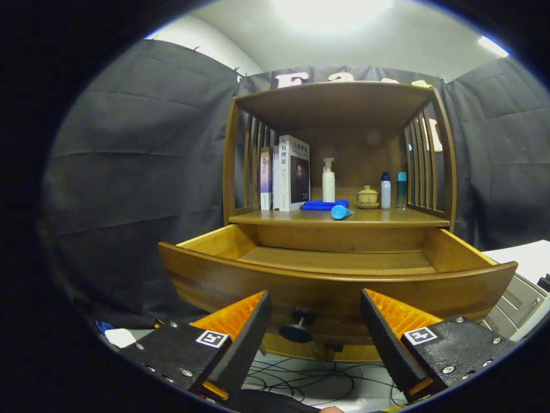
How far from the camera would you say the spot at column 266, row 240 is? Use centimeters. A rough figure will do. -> Approx. 57 centimeters.
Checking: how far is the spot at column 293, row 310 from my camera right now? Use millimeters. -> Approx. 183 millimeters.
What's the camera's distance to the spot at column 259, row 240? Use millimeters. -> Approx. 579 millimeters.
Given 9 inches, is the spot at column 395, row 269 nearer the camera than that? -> No.
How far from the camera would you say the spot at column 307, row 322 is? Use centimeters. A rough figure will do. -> Approx. 18 centimeters.
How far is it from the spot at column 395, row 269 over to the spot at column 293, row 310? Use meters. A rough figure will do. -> Approx. 0.28 meters.
